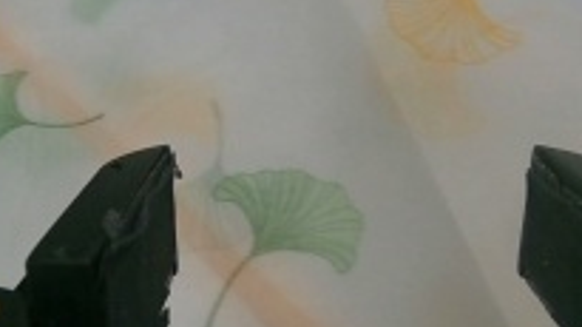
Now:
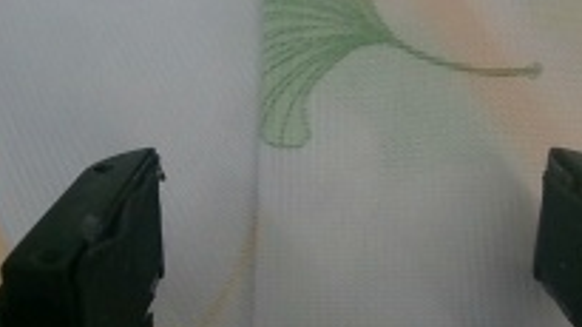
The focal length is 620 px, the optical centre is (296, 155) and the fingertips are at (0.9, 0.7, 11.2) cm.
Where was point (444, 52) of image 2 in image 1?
[56, 121]
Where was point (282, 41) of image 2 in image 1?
out of view
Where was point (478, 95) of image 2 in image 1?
[73, 134]
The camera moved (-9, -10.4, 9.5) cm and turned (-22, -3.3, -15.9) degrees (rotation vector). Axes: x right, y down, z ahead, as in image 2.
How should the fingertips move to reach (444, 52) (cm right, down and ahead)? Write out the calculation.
Same point in image 1: (56, 121)
Lens distortion: small
Without the rotation = (56, 121) rotated by (22, 3.3, 15.9) degrees = (125, -199)
Disparity in x = 125 - 444 = -319 px
Pixels from centre = 125 - 296 = -171 px
Depth = (focal length * move right - pixels from centre * move ahead) / disparity = (620 * (-9) - (-171) * 9.5) / (-319) = (-5580 - (-1624.5)) / (-319) = -3955.5 / (-319) = 12.4 cm
Right of the camera = (x - centre x) * depth / focal length = (444 - 296) * 12.4 / 620 = 3.0 cm
Down from the camera = (y - centre y) * depth / focal length = (52 - 155) * 12.4 / 620 = -2.1 cm
From the fingertips = (right, down, depth) - fingertips = (3.0, -2.1, 12.4) - (0.9, 0.7, 11.2) = (2.1, -2.8, 1.2) cm
Between the fingers? no
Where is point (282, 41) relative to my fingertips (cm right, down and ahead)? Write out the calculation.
Same point in image 1: out of view, so can't triangulate
Estimated depth ~ 12.6 cm
Right of the camera = (x - centre x) * depth / focal length = (282 - 296) * 12.6 / 620 = -0.3 cm
Down from the camera = (y - centre y) * depth / focal length = (41 - 155) * 12.6 / 620 = -2.3 cm
From the fingertips = (right, down, depth) - fingertips = (-0.3, -2.3, 12.6) - (0.9, 0.7, 11.2) = (-1.2, -3.0, 1.4) cm
Between the fingers? no
